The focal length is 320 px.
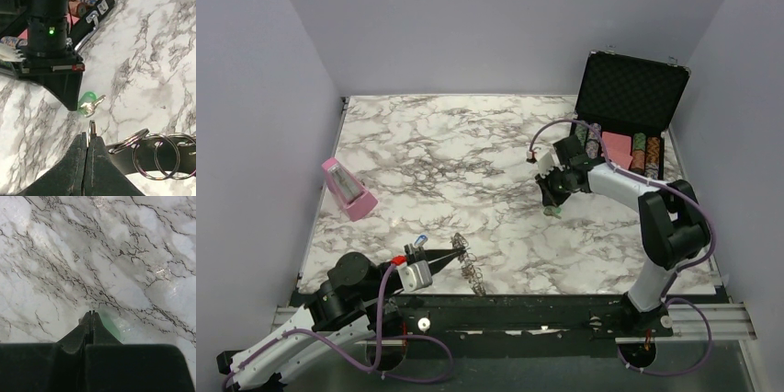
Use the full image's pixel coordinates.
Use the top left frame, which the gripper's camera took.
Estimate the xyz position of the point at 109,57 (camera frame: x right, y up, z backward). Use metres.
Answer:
(0.023, 0.080, -0.624)

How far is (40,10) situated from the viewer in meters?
0.417

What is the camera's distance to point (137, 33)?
2.121 feet

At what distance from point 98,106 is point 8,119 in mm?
189

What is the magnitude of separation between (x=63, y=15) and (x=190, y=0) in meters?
0.341

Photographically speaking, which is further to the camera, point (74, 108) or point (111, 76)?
point (111, 76)

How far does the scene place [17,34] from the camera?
79.3cm

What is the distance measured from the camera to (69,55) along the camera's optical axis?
0.464 meters

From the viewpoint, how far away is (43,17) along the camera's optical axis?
1.392ft

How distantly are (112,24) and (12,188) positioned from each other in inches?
16.15

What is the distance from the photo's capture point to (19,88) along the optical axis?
2.194 ft

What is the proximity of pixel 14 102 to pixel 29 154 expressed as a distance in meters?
0.155

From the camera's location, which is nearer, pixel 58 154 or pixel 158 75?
pixel 58 154

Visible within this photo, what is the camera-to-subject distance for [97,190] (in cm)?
8.3

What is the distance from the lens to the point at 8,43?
0.729 m

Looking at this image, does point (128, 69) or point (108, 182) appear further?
point (128, 69)

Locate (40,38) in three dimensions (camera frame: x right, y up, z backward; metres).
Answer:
(-0.079, 0.083, -0.438)

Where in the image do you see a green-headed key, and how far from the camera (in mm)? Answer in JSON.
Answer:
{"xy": [87, 100], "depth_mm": 558}
